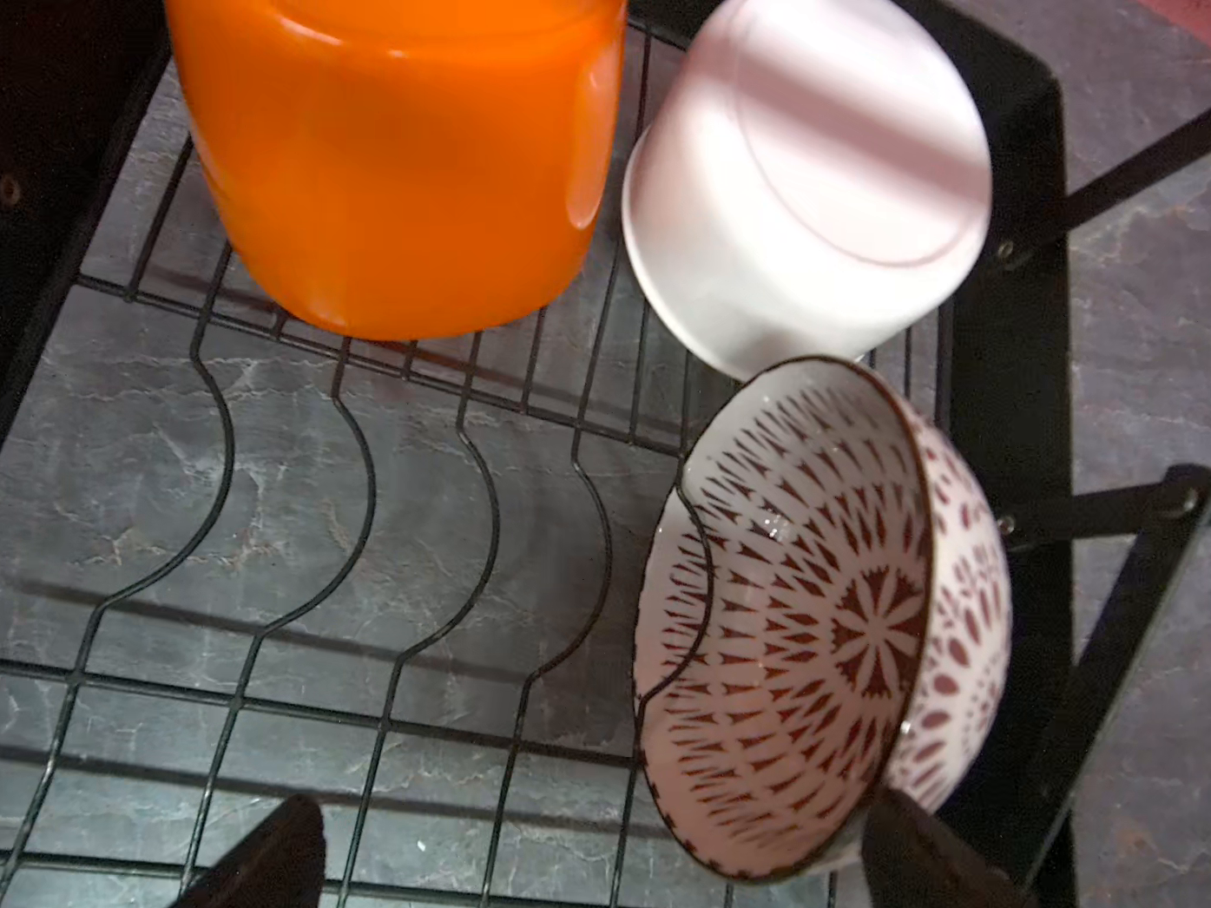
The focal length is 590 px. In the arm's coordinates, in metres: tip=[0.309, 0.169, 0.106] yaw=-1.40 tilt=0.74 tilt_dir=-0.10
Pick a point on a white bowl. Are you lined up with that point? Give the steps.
White bowl: pixel (801, 198)
Where the gripper would land if lowered straight down: (510, 754)
Offset right in the picture ~ 0.062 m
Offset up in the picture ~ 0.133 m
Picture right, in the arm's axes = (cos(yaw), sin(yaw)) = (cos(-1.40), sin(-1.40)) = (0.170, -0.985)
Picture up, in the arm's axes = (-sin(yaw), cos(yaw)) = (0.985, 0.170)
Move = offset right * picture right + offset up * picture up = 0.062 * (0.170, -0.985) + 0.133 * (0.985, 0.170) = (0.142, -0.038) m
Goal = tip + move = (0.309, 0.169) + (0.142, -0.038) = (0.451, 0.131) m
Distance to move = sqrt(0.142**2 + (-0.038)**2) = 0.147 m
Lined up (within 0.02 m)? 0.147 >= 0.02, so no
